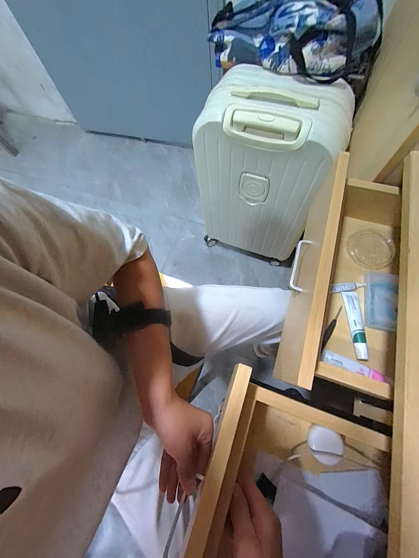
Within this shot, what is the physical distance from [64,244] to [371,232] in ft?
1.735

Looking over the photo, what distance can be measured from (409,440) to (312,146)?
1.841 feet

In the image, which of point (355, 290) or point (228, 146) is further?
point (228, 146)

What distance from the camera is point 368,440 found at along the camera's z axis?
258mm

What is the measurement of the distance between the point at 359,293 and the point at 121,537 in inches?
41.51

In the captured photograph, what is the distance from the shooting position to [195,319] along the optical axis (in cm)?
44.7

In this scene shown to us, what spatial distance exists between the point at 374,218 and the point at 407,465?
40.8cm

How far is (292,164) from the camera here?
57.3 centimetres

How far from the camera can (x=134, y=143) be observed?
1518mm

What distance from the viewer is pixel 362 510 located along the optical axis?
0.947 ft

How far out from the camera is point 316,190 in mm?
617

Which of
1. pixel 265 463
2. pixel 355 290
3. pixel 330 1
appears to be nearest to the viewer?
pixel 265 463

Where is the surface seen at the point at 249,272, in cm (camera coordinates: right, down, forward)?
(20.4, -3.5, 110.7)

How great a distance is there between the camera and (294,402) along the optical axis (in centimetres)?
28.2

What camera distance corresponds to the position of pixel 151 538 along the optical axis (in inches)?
14.65

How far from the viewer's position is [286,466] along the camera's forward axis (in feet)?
1.033

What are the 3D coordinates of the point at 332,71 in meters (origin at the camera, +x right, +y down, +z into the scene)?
(0.315, -0.530, 0.548)

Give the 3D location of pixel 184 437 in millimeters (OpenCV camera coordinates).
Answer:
(-31, 202, 272)

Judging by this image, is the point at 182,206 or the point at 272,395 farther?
the point at 182,206

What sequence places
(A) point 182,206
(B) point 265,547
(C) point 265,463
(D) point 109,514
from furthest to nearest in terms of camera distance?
(A) point 182,206
(D) point 109,514
(C) point 265,463
(B) point 265,547

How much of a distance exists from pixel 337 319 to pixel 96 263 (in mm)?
402

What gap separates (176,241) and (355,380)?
1.012 metres

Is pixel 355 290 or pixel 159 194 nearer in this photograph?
pixel 355 290
